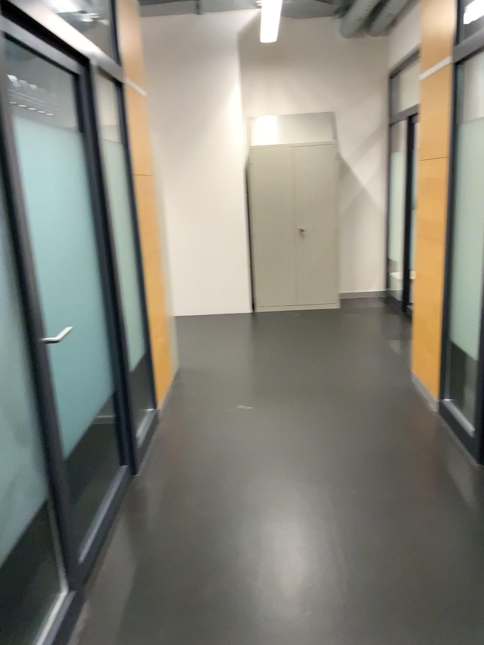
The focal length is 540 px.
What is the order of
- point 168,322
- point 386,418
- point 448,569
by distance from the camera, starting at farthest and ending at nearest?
point 168,322, point 386,418, point 448,569

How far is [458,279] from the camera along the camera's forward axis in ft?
10.5

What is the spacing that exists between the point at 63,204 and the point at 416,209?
2.19m

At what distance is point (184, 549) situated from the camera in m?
2.25

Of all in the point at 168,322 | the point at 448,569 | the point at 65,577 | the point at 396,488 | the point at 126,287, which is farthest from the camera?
the point at 168,322

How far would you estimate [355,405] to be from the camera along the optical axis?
11.8ft

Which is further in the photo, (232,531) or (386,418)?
(386,418)

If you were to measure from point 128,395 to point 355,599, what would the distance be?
1.44 meters

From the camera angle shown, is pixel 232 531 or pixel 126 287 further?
pixel 126 287

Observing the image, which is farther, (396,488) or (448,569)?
(396,488)

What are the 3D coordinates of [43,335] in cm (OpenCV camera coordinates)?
(-64, 6, 175)

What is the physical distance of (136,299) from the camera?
2.92 meters

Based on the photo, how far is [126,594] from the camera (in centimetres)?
202

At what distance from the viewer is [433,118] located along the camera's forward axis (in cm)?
306

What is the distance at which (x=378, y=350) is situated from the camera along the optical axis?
470 centimetres

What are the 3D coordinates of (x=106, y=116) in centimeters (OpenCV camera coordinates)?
(-75, -111, 299)

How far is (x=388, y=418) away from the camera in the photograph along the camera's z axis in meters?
3.38

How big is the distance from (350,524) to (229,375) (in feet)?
6.58

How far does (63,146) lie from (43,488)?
4.16 ft

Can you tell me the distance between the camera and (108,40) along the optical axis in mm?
2904

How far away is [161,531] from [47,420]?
92cm

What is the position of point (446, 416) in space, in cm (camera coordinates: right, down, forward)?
(125, 61, 326)

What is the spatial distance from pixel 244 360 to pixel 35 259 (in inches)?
117
